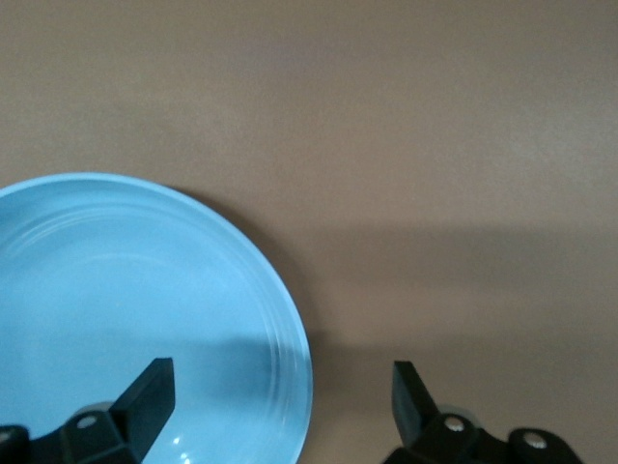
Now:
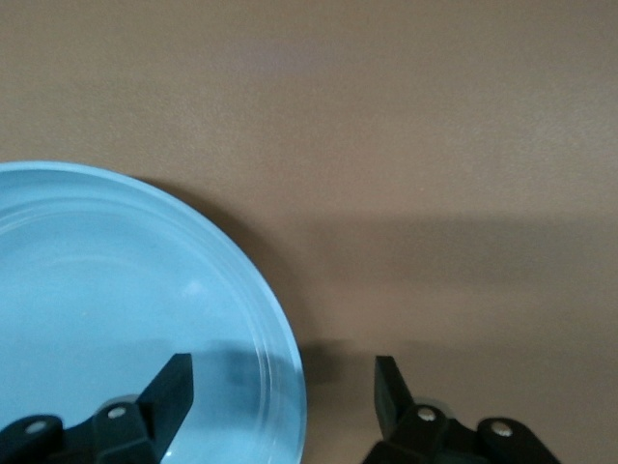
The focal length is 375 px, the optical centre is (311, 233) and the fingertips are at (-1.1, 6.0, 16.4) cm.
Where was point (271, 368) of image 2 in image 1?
[282, 356]
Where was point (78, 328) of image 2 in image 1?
[111, 318]
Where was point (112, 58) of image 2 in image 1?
[147, 83]
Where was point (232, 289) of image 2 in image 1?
[248, 285]
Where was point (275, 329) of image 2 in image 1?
[287, 321]
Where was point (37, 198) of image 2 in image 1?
[80, 204]
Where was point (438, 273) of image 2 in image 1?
[428, 271]
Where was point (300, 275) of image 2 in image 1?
[308, 273]
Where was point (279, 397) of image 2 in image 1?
[288, 382]
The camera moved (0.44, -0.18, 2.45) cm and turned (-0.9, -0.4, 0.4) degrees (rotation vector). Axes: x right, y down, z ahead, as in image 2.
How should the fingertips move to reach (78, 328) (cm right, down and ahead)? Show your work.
Match in image 1: (111, 318)
Lens distortion: small
Without the rotation = (111, 318) rotated by (0.9, 0.4, -0.4) degrees = (116, 313)
Disparity in x = 116 - 78 = 38 px
Pixels from centre = 116 - 311 = -195 px
Depth = (focal length * move right - pixels from centre * move ahead) / disparity = (375 * 0.44 - (-195) * 2.45) / 38 = (165 - (-477.75)) / 38 = 642.75 / 38 = 16.9 cm
Right of the camera = (x - centre x) * depth / focal length = (78 - 311) * 16.9 / 375 = -10.5 cm
Down from the camera = (y - centre y) * depth / focal length = (328 - 233) * 16.9 / 375 = 4.3 cm
Offset = (right, down, depth) - fingertips = (-10.5, 4.3, 16.9) - (-1.1, 6.0, 16.4) = (-9.4, -1.7, 0.5) cm
If I closed now, would that point be between the fingertips? no
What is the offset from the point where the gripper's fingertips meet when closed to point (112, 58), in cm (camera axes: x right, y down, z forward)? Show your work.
Match in image 1: (147, 83)
Lens distortion: small
Without the rotation = (147, 83) rotated by (0.9, 0.4, -0.4) degrees = (148, 78)
Disparity in x = 148 - 112 = 36 px
Pixels from centre = 148 - 311 = -163 px
Depth = (focal length * move right - pixels from centre * move ahead) / disparity = (375 * 0.44 - (-163) * 2.45) / 36 = (165 - (-399.35)) / 36 = 564.35 / 36 = 15.7 cm
Right of the camera = (x - centre x) * depth / focal length = (112 - 311) * 15.7 / 375 = -8.3 cm
Down from the camera = (y - centre y) * depth / focal length = (58 - 233) * 15.7 / 375 = -7.3 cm
Offset = (right, down, depth) - fingertips = (-8.3, -7.3, 15.7) - (-1.1, 6.0, 16.4) = (-7.2, -13.3, -0.7) cm
If I closed now, would that point be between the fingertips? no
